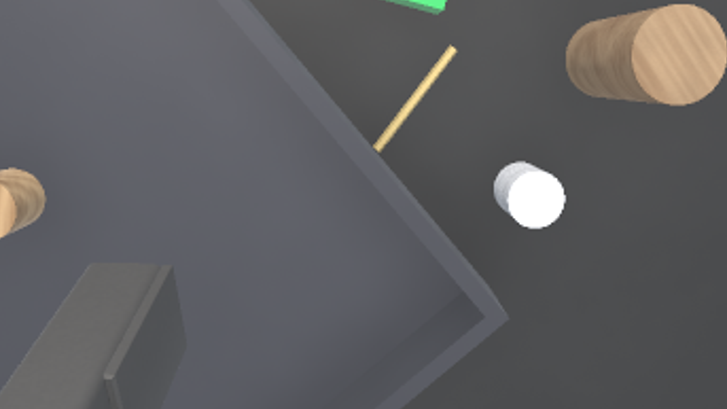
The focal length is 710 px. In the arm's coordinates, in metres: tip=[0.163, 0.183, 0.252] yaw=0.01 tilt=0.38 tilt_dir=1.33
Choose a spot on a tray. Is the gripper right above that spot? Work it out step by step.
Tray: at (136, 147)
Spot straight below the gripper: (393, 149)
Error right in the image ≈ -0.121 m
Error up in the image ≈ 0.001 m
Image right, in the arm's axes = (cos(yaw), sin(yaw)) = (cos(0.01), sin(0.01)) = (1.000, 0.010)
Image up, in the arm's axes = (-sin(yaw), cos(yaw)) = (-0.010, 1.000)
Move = error right × image right + error up × image up = -0.121 × (1.000, 0.010) + 0.001 × (-0.010, 1.000) = (-0.121, 0.000) m
Goal = tip + move = (0.163, 0.183) + (-0.121, 0.000) = (0.042, 0.183) m
Distance to move = √((-0.121)² + 0.000²) = 0.121 m
Lined up (within 0.02 m)? 0.121 ≥ 0.02, so no
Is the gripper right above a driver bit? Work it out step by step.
Driver bit: at (414, 98)
Spot straight below the gripper: (393, 149)
Error right in the image ≈ 0.010 m
Error up in the image ≈ 0.026 m
Image right, in the arm's axes = (cos(yaw), sin(yaw)) = (cos(0.01), sin(0.01)) = (1.000, 0.010)
Image up, in the arm's axes = (-sin(yaw), cos(yaw)) = (-0.010, 1.000)
Move = error right × image right + error up × image up = 0.010 × (1.000, 0.010) + 0.026 × (-0.010, 1.000) = (0.010, 0.026) m
Goal = tip + move = (0.163, 0.183) + (0.010, 0.026) = (0.173, 0.209) m
Distance to move = √(0.010² + 0.026²) = 0.028 m
Lined up (within 0.02 m)? 0.028 ≥ 0.02, so no
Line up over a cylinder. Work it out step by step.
Cylinder: at (528, 196)
Spot straight below the gripper: (393, 149)
Error right in the image ≈ 0.061 m
Error up in the image ≈ -0.018 m
Image right, in the arm's axes = (cos(yaw), sin(yaw)) = (cos(0.01), sin(0.01)) = (1.000, 0.010)
Image up, in the arm's axes = (-sin(yaw), cos(yaw)) = (-0.010, 1.000)
Move = error right × image right + error up × image up = 0.061 × (1.000, 0.010) + (-0.018) × (-0.010, 1.000) = (0.061, -0.017) m
Goal = tip + move = (0.163, 0.183) + (0.061, -0.017) = (0.224, 0.166) m
Distance to move = √(0.061² + (-0.017)²) = 0.063 m
Lined up before moving (within 0.02 m)? 0.063 ≥ 0.02, so no
